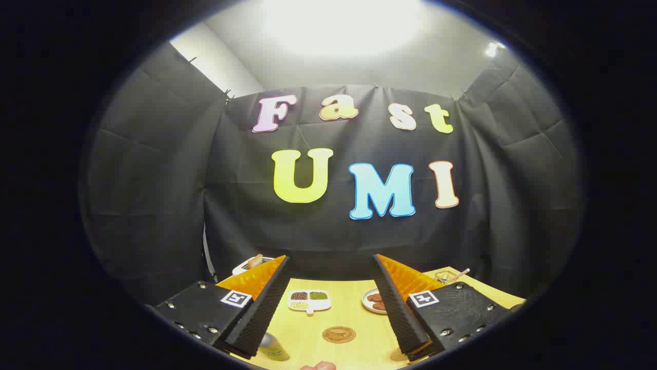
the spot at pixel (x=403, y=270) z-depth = 4.4 in
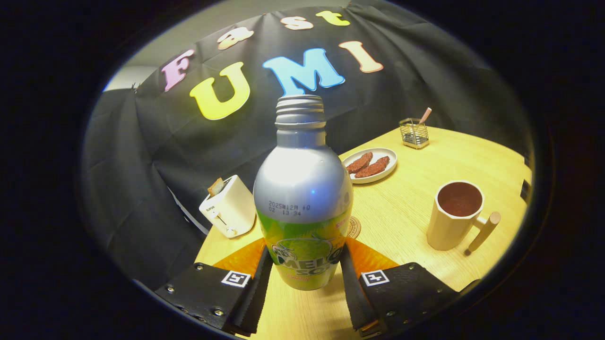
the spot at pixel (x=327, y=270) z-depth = 4.3 in
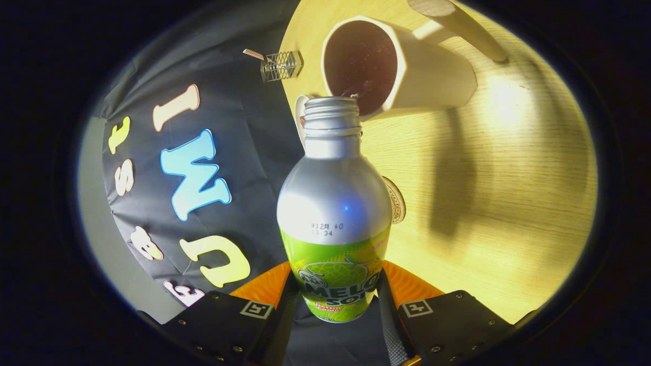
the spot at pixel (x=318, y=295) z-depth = 3.8 in
